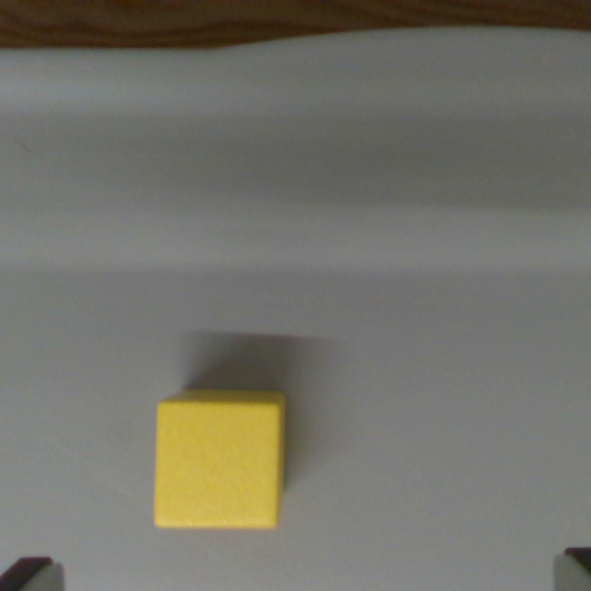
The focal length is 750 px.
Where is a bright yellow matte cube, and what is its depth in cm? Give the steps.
Position in the image: (218, 464)
Endpoints: (156, 458), (282, 461)
Size in pixels = √((282 - 156)² + (461 - 458)²) = 126 px
Physical size ≈ 4.5 cm
Depth = focal length × physical size / size in pixels = 750 × 4.5 / 126 = 26.8 cm
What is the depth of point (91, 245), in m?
0.317
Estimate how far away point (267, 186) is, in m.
0.292
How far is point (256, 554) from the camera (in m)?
0.313
